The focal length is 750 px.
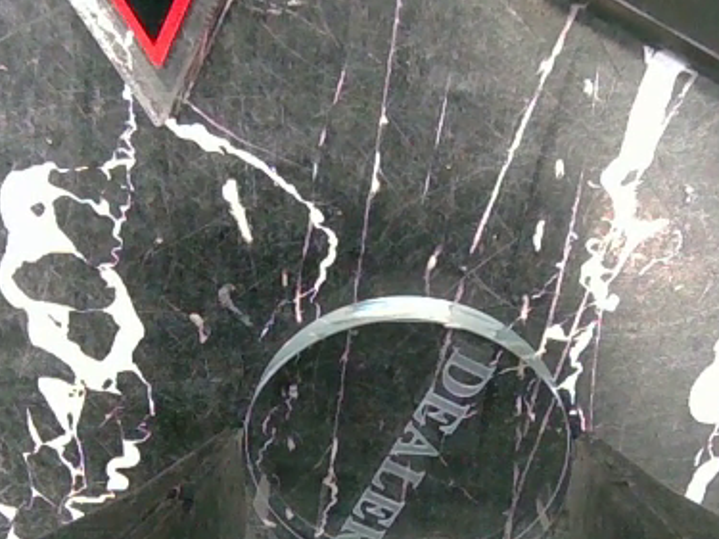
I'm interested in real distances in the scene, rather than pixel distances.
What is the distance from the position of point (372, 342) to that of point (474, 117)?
0.044 m

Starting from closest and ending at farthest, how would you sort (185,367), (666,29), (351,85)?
1. (666,29)
2. (351,85)
3. (185,367)

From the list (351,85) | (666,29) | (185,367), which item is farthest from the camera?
(185,367)

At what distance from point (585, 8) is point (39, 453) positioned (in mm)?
132

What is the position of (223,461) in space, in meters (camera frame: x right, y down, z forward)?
(-0.023, 0.032, 0.126)

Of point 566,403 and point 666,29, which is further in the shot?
point 566,403

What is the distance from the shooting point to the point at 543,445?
0.146 metres

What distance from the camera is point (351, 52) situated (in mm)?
122

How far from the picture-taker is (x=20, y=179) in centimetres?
13.3

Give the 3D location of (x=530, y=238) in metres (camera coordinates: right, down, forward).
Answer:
(0.030, -0.005, 0.131)

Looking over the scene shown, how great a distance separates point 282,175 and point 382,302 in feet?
0.093

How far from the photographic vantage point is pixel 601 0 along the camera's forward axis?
0.106 meters

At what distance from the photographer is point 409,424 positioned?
146 millimetres

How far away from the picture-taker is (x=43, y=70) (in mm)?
126

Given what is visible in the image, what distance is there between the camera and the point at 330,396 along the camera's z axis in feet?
0.472

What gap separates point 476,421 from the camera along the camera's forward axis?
0.145m

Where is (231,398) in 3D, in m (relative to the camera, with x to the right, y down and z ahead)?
(-0.025, 0.025, 0.147)

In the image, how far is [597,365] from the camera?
139 millimetres

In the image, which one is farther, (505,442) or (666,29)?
(505,442)

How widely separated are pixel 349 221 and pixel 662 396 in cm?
6.9

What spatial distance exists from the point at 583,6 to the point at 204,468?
0.305 feet

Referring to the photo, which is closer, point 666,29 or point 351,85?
point 666,29

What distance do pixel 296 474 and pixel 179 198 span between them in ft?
0.196
